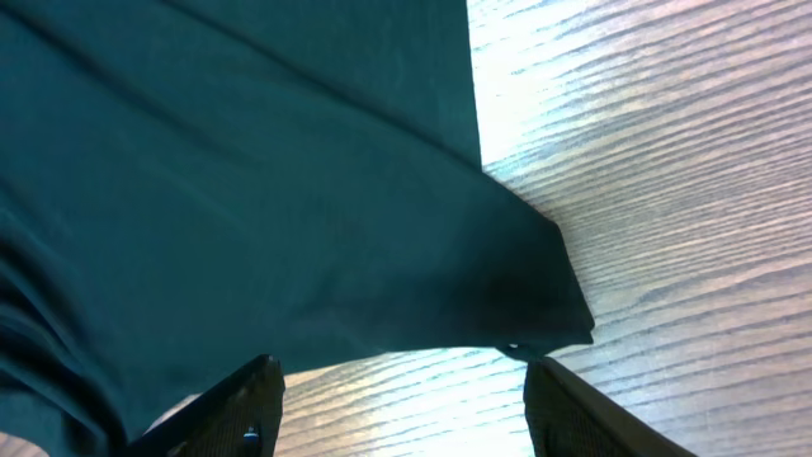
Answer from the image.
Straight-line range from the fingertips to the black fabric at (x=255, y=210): 202 mm.
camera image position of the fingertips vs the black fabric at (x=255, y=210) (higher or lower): Lower.
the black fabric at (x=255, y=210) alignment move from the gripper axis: 96 mm to the left; 30 mm down.
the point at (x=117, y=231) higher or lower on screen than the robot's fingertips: Higher.
